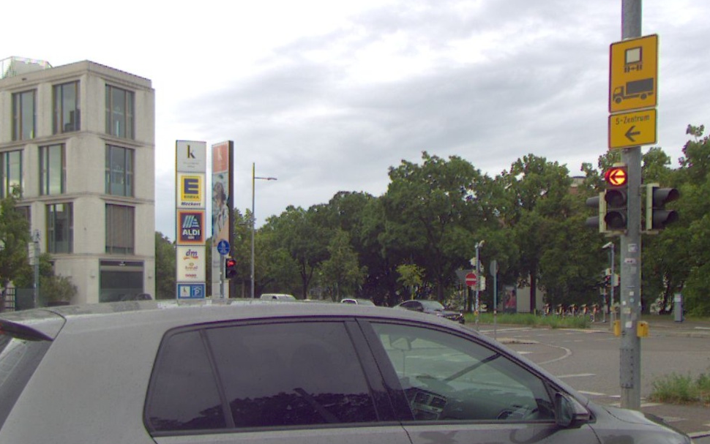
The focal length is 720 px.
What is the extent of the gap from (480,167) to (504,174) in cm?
1147

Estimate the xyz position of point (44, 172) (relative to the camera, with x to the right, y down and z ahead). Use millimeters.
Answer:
(-21697, -3345, 48791)

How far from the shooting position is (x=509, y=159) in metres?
76.2

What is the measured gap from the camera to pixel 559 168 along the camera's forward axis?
63.8 meters

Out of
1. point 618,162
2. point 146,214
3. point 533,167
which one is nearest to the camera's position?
point 146,214

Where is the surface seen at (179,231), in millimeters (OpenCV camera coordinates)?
(-9556, 490, 38491)

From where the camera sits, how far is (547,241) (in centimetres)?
6110

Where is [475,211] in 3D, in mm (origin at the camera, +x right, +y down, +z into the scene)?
(10719, -754, 67029)

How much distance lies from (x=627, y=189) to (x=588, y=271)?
6.76 metres

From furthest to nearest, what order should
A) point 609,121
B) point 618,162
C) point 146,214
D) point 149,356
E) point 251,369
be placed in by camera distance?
point 618,162 > point 146,214 > point 609,121 > point 251,369 > point 149,356

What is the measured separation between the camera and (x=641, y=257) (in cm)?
5523

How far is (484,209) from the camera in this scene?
64875mm

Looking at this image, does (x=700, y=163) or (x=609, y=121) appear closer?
(x=609, y=121)

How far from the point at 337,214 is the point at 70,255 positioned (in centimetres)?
3061

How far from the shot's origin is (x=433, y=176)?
62.2 meters

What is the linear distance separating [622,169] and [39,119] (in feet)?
143

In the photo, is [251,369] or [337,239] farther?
[337,239]

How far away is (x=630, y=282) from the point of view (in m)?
55.6

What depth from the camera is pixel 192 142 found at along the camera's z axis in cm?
3915

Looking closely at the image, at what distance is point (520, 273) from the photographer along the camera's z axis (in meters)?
78.2

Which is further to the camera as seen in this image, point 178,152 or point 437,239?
point 437,239

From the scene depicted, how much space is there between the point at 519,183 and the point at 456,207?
36.1ft

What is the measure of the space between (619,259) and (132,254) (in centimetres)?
3599
